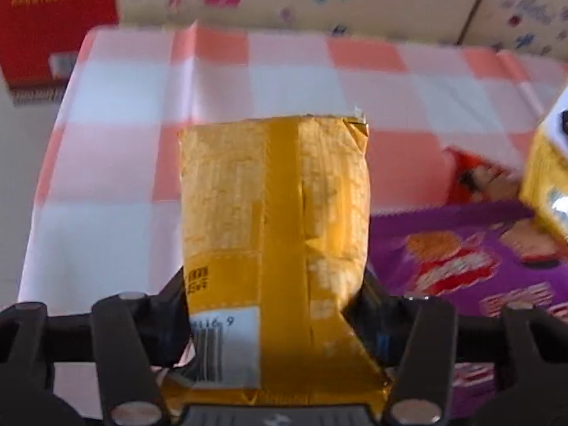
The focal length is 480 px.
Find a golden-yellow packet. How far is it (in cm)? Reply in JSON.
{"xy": [276, 196], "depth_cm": 12.5}
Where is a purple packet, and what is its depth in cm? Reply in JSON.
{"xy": [485, 259], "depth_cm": 16.3}
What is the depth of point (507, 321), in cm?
8.3
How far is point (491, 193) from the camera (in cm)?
21.6
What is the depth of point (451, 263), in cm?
16.3
